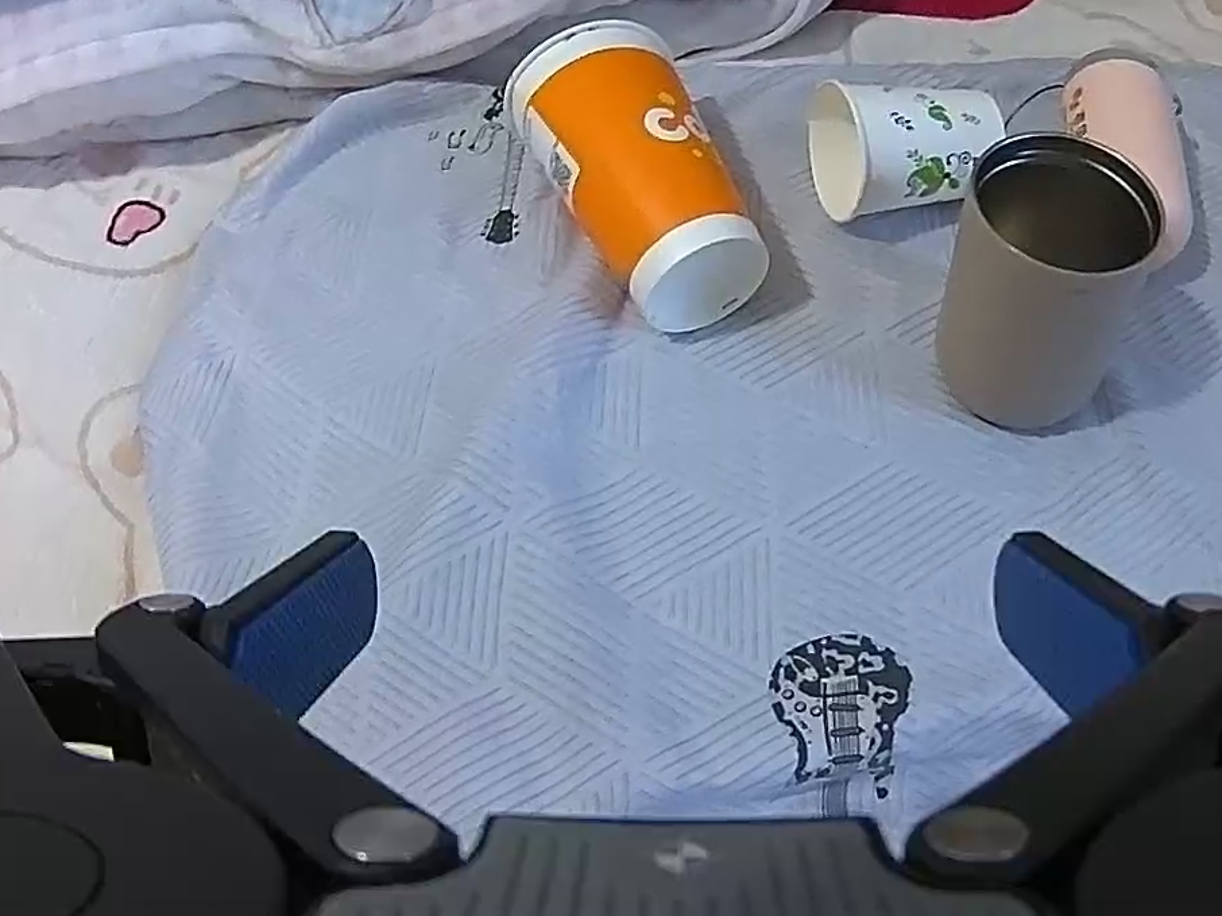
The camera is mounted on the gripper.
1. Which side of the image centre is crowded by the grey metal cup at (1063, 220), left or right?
right
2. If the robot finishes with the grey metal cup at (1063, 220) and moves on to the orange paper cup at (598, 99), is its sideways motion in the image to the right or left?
left
